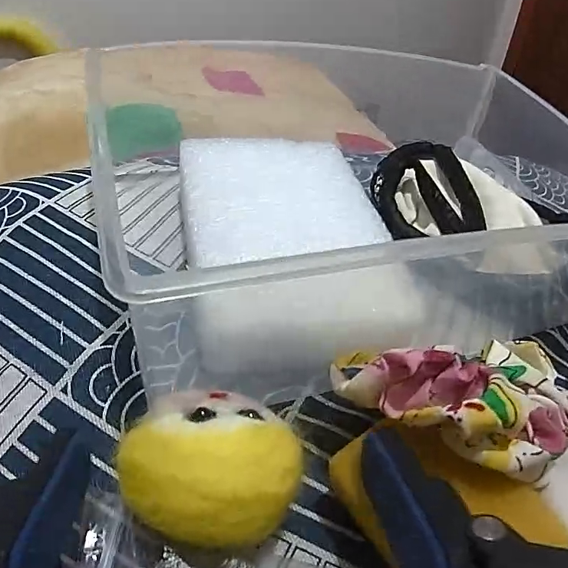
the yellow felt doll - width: 4 cm
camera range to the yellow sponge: 10 cm
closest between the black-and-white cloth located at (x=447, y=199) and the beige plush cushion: The black-and-white cloth
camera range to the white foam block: 18 cm
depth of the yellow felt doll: 10 cm
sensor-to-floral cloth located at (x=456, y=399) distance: 10 cm
